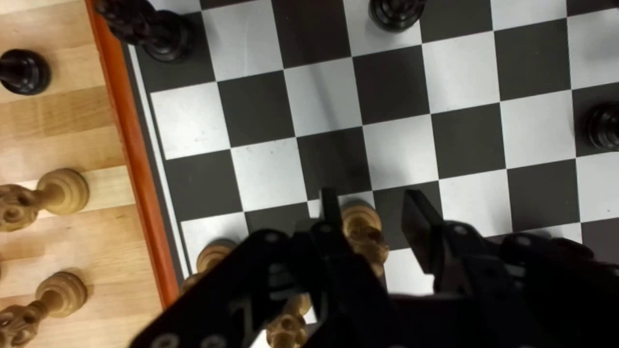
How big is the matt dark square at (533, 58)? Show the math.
Actual size ≈ 3.9 cm
Edges: (498, 65), (568, 53)
Apparent size = √((568 − 498)² + (65 − 53)²) = 71 px
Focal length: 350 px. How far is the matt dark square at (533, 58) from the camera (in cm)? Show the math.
Depth = focal length × actual size / apparent size = 350 × 3.9 / 71 = 19.2 cm
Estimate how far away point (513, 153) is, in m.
0.21
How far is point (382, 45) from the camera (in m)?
0.20
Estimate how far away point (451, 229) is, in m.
0.13
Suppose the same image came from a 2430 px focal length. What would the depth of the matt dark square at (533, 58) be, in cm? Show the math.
Depth = focal length × actual size / apparent size = 2430 × 3.9 / 71 = 133.5 cm
